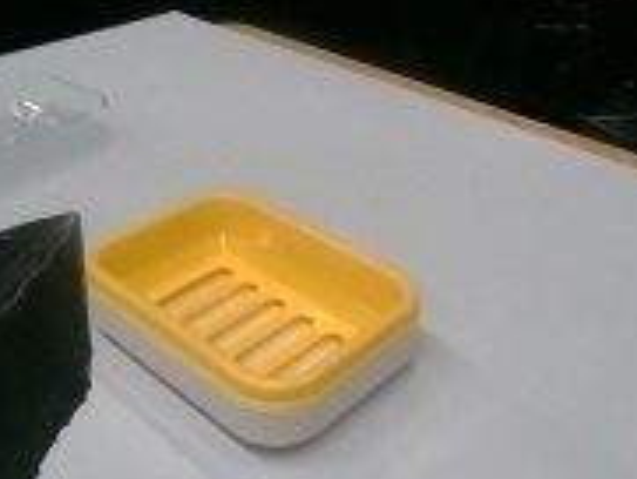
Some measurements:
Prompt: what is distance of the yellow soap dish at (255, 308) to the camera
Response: 0.342 metres

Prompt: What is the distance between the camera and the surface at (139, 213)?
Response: 0.430 metres

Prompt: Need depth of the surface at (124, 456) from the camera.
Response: 0.283 metres

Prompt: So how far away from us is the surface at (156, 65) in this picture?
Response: 0.629 metres

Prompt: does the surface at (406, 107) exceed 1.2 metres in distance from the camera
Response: nope

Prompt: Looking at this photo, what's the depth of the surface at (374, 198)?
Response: 0.449 metres

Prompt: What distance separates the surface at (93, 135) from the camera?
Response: 0.513 metres

